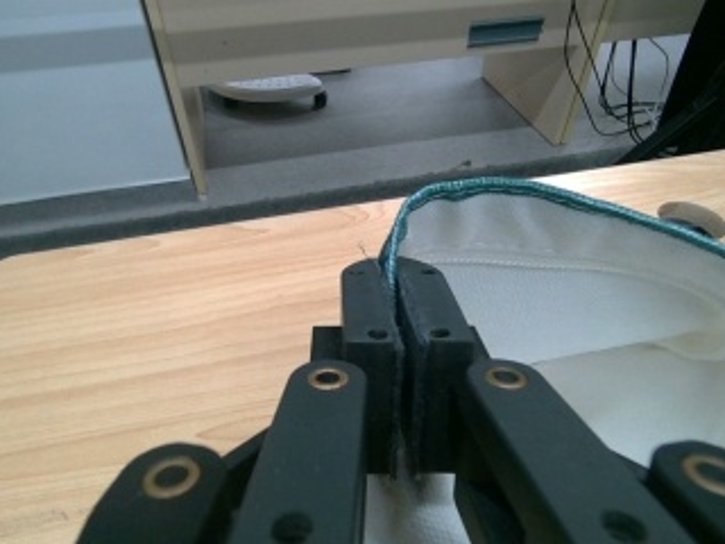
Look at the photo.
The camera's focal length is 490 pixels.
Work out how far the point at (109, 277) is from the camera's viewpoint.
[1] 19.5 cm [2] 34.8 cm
2
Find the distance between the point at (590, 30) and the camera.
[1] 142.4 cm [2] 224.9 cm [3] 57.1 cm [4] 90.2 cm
1
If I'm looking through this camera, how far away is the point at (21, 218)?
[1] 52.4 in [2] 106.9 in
1
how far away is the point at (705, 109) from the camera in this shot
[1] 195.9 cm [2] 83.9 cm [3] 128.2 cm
3
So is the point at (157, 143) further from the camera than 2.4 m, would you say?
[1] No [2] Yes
1
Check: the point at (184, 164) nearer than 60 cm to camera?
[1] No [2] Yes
1
